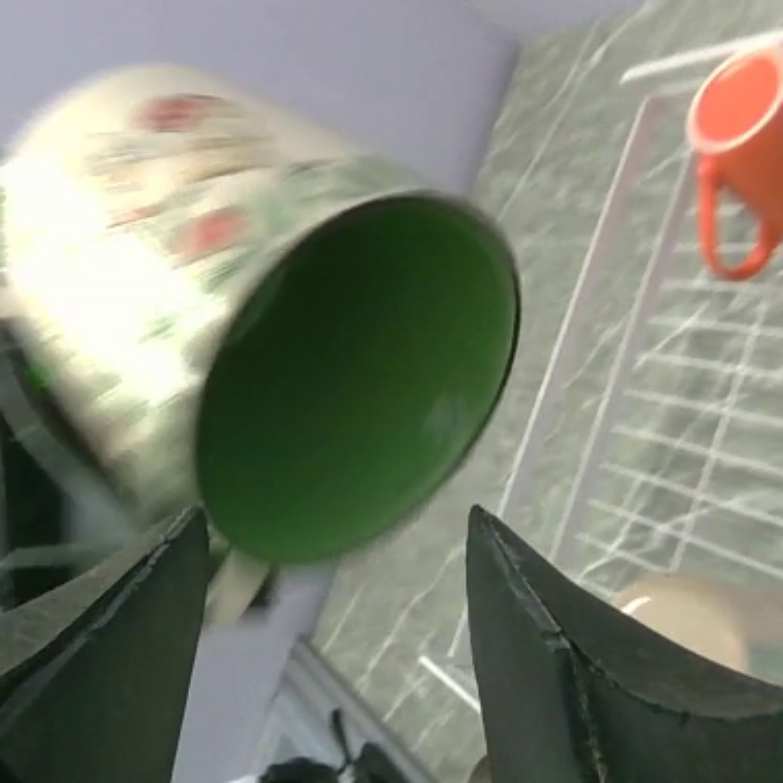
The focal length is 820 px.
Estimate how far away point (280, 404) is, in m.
0.236
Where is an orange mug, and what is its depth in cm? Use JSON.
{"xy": [763, 137], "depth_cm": 39.6}
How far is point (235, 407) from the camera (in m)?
0.231
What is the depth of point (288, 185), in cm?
16.7
